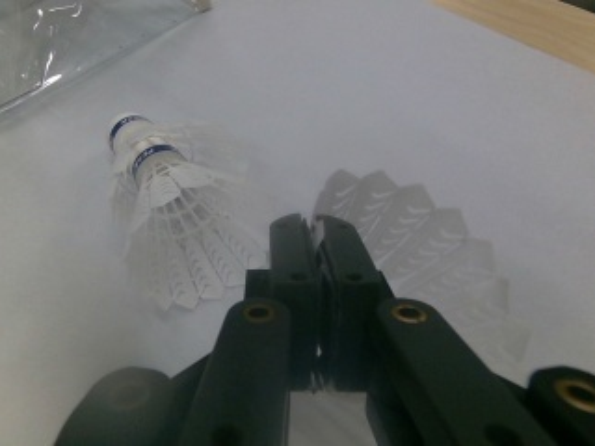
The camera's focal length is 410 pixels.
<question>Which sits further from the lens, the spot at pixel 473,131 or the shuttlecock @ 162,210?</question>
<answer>spot at pixel 473,131</answer>
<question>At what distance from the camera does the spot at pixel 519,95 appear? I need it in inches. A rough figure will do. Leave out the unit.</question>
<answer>10</answer>
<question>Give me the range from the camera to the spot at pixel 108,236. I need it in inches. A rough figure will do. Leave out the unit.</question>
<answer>8</answer>
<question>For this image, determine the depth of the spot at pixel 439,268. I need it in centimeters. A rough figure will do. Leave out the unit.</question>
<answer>18</answer>
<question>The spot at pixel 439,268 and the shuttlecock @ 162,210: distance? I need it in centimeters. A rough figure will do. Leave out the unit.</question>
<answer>13</answer>
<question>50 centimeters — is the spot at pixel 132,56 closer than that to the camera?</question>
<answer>Yes.</answer>
